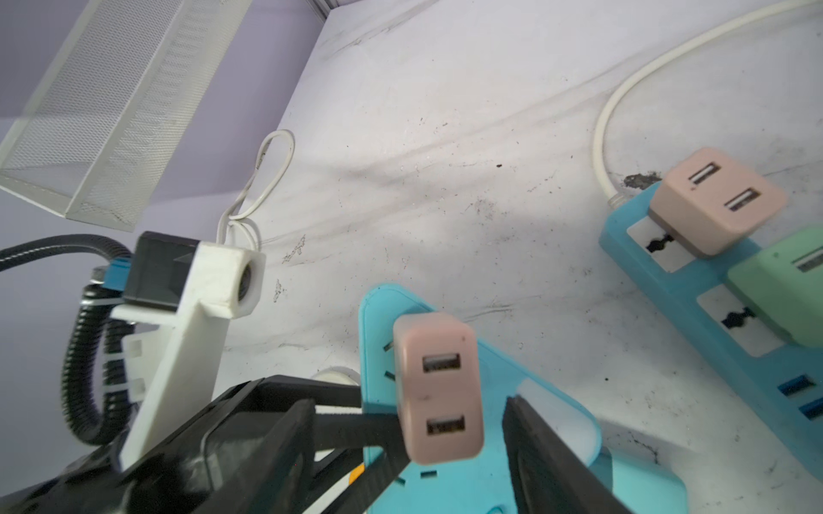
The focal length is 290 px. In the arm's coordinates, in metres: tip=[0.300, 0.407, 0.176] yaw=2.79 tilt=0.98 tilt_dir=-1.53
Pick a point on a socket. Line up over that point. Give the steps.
Socket: pixel (491, 381)
Spot straight below the gripper: (403, 413)
Error right in the picture ≈ 0.014 m
Error up in the picture ≈ 0.008 m
Picture right, in the arm's axes = (cos(yaw), sin(yaw)) = (cos(2.79), sin(2.79)) = (-0.939, 0.344)
Picture up, in the arm's axes = (-sin(yaw), cos(yaw)) = (-0.344, -0.939)
Move = error right * picture right + error up * picture up = 0.014 * (-0.939, 0.344) + 0.008 * (-0.344, -0.939) = (-0.016, -0.003) m
New position = tip + move = (0.300, 0.407) + (-0.016, -0.003) = (0.284, 0.404) m
Distance to move = sqrt((-0.016)^2 + (-0.003)^2) = 0.016 m
Lined up before the move (within 0.02 m)? 0.016 < 0.02, so yes
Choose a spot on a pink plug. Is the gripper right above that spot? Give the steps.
Pink plug: pixel (438, 386)
Spot straight below the gripper: (403, 413)
Error right in the picture ≈ 0.012 m
Error up in the picture ≈ 0.008 m
Picture right, in the arm's axes = (cos(yaw), sin(yaw)) = (cos(2.79), sin(2.79)) = (-0.939, 0.344)
Picture up, in the arm's axes = (-sin(yaw), cos(yaw)) = (-0.344, -0.939)
Move = error right * picture right + error up * picture up = 0.012 * (-0.939, 0.344) + 0.008 * (-0.344, -0.939) = (-0.014, -0.003) m
New position = tip + move = (0.300, 0.407) + (-0.014, -0.003) = (0.286, 0.404) m
Distance to move = sqrt((-0.014)^2 + (-0.003)^2) = 0.014 m
Lined up (within 0.02 m)? 0.014 < 0.02, so yes
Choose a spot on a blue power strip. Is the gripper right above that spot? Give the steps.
Blue power strip: pixel (695, 285)
Spot straight below the gripper: (403, 413)
Error right in the picture ≈ 0.118 m
Error up in the picture ≈ 0.054 m
Picture right, in the arm's axes = (cos(yaw), sin(yaw)) = (cos(2.79), sin(2.79)) = (-0.939, 0.344)
Picture up, in the arm's axes = (-sin(yaw), cos(yaw)) = (-0.344, -0.939)
Move = error right * picture right + error up * picture up = 0.118 * (-0.939, 0.344) + 0.054 * (-0.344, -0.939) = (-0.129, -0.010) m
New position = tip + move = (0.300, 0.407) + (-0.129, -0.010) = (0.171, 0.397) m
Distance to move = sqrt((-0.129)^2 + (-0.010)^2) = 0.129 m
Lined up (within 0.02 m)? 0.129 >= 0.02, so no
